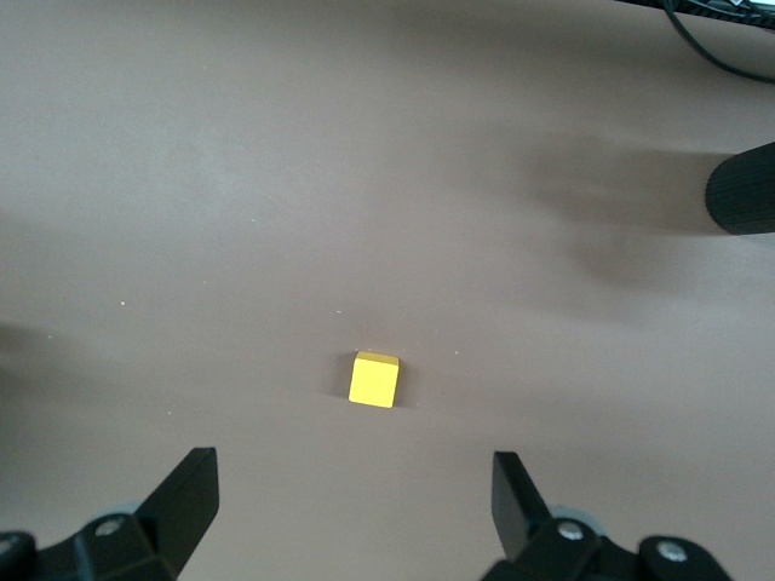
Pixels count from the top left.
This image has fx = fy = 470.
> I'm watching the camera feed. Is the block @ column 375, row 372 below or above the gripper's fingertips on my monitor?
above
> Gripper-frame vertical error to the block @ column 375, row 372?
down 7 centimetres
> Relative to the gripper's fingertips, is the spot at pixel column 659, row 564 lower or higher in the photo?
lower
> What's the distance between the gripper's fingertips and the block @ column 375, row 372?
36 centimetres
